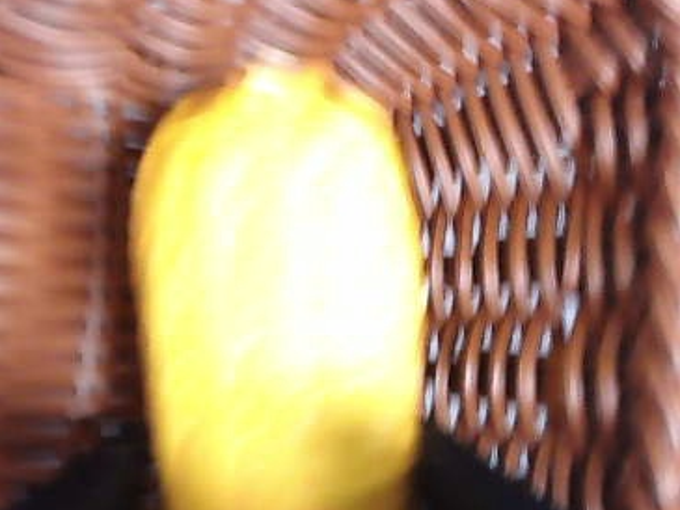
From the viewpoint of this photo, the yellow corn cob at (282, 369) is 11.1 centimeters away.
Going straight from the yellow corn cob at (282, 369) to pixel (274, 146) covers 3.0 centimeters.
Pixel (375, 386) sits 11.5 centimeters from the camera.
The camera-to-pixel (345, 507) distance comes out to 11.2 centimeters.
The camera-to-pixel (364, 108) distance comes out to 12.5 centimeters.
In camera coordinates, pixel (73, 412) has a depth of 14.3 centimeters.
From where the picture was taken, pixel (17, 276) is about 14.0 centimeters away.
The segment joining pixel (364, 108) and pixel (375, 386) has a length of 4.1 centimeters.
